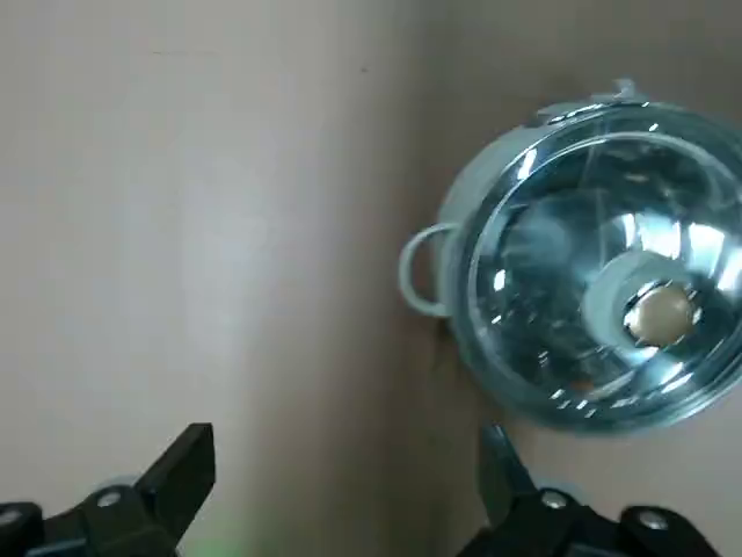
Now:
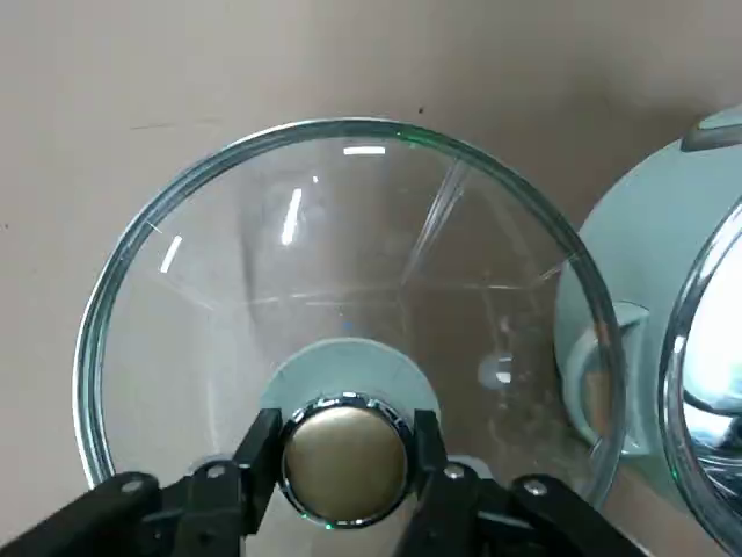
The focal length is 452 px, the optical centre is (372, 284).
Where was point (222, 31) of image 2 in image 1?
out of view
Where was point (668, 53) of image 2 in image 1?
[557, 52]
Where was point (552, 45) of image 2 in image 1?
[470, 33]
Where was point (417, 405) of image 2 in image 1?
moved
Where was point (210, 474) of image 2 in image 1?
on the gripper
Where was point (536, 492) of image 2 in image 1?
on the gripper
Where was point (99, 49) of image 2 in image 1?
out of view
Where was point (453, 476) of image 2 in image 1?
on the gripper
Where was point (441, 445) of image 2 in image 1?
on the gripper
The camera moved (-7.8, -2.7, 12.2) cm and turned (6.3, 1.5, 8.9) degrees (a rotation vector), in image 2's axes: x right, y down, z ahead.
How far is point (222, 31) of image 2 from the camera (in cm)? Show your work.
Same point in image 1: out of view, so can't triangulate
Depth ≈ 29.9 cm
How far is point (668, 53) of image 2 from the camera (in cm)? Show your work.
Same point in image 1: (557, 52)
Lens distortion: small
Corrected for the turn = (557, 52) rotated by (-6.3, -1.5, -8.9) degrees = (502, 90)
Parallax in x = 502 - 668 = -166 px
Pixels from centre = 502 - 372 = 130 px
Depth = (focal length · move right - pixels from centre · move ahead) / parallax = (452 · (-7.8) - 130 · 12.2) / (-166) = (-3525.6 - 1586) / (-166) = -5111.6 / (-166) = 30.8 cm
